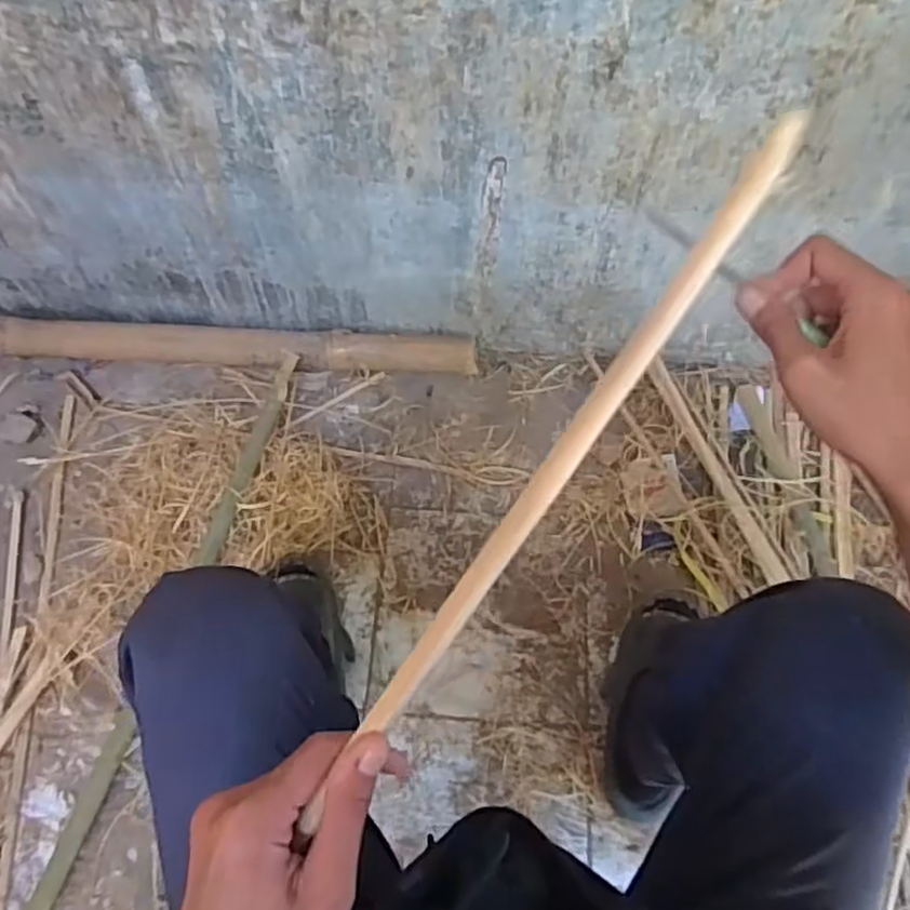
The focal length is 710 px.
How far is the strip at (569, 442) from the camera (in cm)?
31.4
